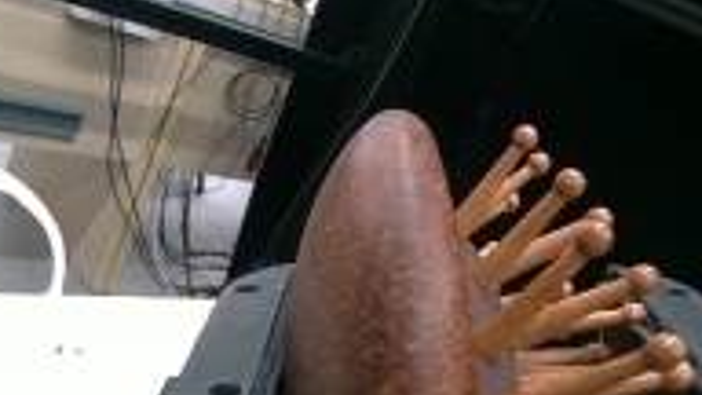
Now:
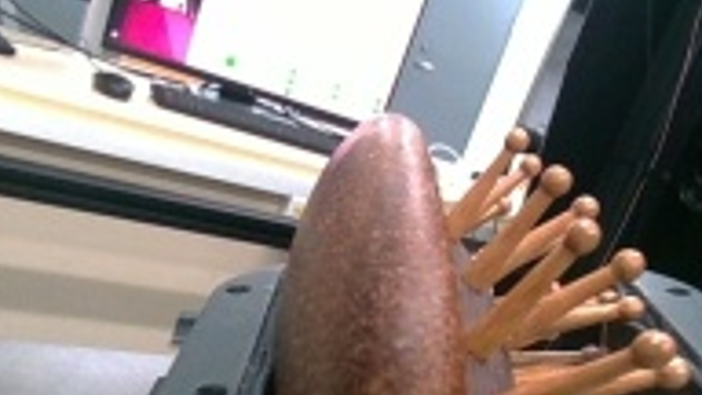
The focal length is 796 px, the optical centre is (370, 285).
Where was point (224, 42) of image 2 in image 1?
out of view
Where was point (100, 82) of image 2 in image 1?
out of view
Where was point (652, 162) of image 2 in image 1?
out of view
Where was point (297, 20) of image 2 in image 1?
out of view
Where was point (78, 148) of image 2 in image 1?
out of view
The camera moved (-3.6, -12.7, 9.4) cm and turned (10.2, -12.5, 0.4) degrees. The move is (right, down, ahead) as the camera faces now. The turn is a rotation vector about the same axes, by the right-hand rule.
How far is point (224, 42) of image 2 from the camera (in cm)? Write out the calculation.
Same point in image 1: out of view, so can't triangulate
Depth by eye ~ 158.4 cm
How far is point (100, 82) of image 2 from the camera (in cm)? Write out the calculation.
Same point in image 1: out of view, so can't triangulate
Depth by eye ~ 134.5 cm
